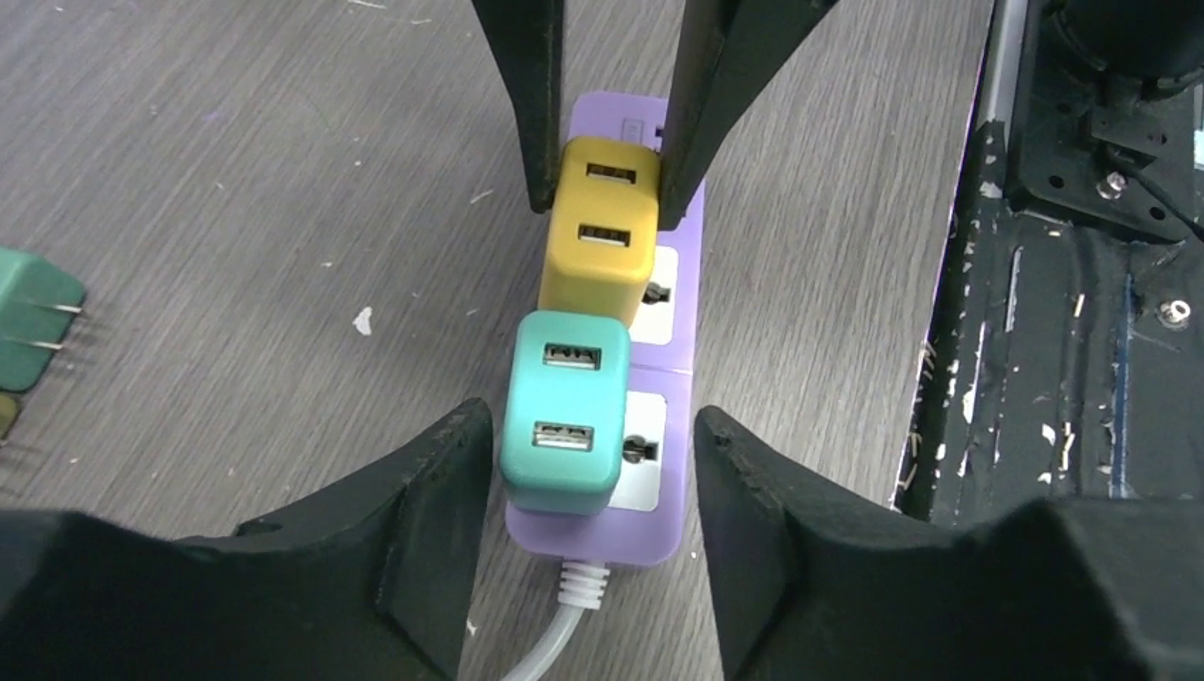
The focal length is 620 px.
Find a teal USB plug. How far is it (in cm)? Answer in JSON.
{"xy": [565, 405], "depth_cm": 12.6}
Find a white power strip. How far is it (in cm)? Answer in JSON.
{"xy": [638, 490], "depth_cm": 16.7}
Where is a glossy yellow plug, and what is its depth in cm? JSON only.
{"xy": [604, 209], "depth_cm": 14.5}
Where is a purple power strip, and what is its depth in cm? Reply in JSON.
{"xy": [621, 538], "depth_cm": 16.2}
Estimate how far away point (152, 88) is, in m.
0.24
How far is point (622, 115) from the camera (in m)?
0.21
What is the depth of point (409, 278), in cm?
22.1
